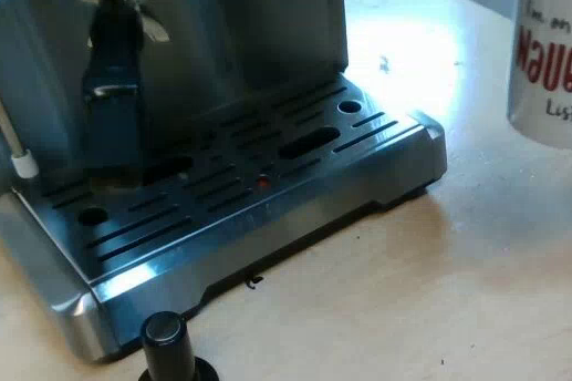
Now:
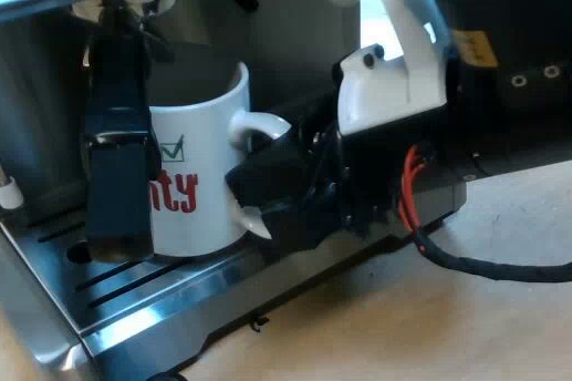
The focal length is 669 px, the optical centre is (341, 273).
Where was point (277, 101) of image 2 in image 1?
[268, 82]
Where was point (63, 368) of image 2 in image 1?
[75, 313]
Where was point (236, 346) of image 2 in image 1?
[233, 301]
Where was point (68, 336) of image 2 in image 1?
[79, 286]
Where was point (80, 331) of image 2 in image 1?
[89, 282]
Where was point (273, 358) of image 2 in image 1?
[267, 311]
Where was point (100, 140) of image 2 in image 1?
[97, 93]
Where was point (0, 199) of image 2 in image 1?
[18, 169]
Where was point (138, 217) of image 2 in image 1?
[129, 152]
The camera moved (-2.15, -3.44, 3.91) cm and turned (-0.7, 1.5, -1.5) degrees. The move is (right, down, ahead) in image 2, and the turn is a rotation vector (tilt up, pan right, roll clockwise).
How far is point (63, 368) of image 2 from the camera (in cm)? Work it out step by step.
Same point in image 1: (75, 313)
Lens distortion: small
Without the rotation = (75, 313) rotated by (0.7, -1.5, 1.5) degrees = (54, 298)
Disparity in y = 298 - 368 = -70 px
Pixels from centre = 298 - 273 = 25 px
Depth = (focal length × move down - pixels from centre × move ahead) / disparity = (669 × (-3.44) - 25 × 3.91) / (-70) = (-2301.36 - 97.75) / (-70) = -2399.11 / (-70) = 34.3 cm
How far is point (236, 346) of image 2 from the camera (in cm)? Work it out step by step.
Same point in image 1: (233, 301)
Lens distortion: small
Without the rotation = (233, 301) rotated by (0.7, -1.5, 1.5) degrees = (214, 290)
Disparity in y = 290 - 346 = -56 px
Pixels from centre = 290 - 273 = 17 px
Depth = (focal length × move down - pixels from centre × move ahead) / disparity = (669 × (-3.44) - 17 × 3.91) / (-56) = (-2301.36 - 66.47) / (-56) = -2367.83 / (-56) = 42.3 cm
